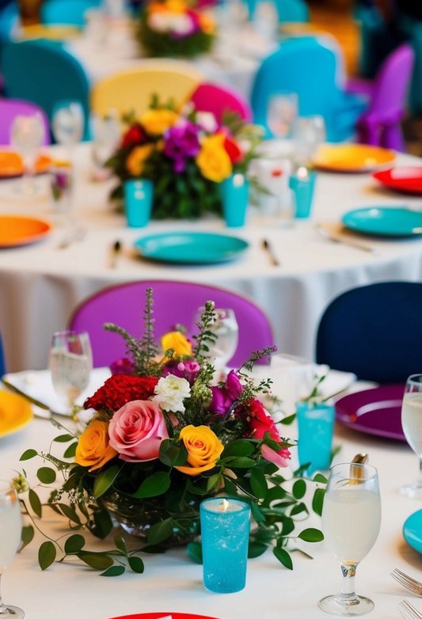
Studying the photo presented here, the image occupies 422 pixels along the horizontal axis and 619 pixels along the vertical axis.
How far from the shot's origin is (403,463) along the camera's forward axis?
7.19ft

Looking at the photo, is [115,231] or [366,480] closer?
[366,480]

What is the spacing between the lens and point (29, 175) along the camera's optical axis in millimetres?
4083

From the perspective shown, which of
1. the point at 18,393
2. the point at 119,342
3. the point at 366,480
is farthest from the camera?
the point at 119,342

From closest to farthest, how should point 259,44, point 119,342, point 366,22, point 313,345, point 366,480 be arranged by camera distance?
point 366,480
point 119,342
point 313,345
point 259,44
point 366,22

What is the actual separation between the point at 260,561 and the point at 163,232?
1888 mm

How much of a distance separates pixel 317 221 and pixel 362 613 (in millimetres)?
2195

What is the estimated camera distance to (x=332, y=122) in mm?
6293

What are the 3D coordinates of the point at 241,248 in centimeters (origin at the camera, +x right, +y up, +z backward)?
(8, 17, -343)

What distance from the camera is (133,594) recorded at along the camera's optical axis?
1.72 m

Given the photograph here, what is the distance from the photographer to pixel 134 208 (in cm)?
365

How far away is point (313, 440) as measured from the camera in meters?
2.12

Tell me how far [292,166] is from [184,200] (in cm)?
37

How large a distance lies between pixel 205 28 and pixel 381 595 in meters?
5.27

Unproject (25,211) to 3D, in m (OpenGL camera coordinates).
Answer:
(-0.58, 0.30, -3.87)

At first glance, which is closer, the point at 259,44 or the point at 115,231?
the point at 115,231

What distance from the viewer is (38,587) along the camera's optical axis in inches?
68.5

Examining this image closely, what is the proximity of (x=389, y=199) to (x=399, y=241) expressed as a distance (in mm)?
443

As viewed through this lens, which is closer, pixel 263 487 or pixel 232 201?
pixel 263 487

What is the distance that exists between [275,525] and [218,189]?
2001mm

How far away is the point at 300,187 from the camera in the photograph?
12.0ft

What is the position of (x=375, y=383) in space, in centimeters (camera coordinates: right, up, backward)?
(37, -17, -284)

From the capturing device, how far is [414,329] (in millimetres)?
2825
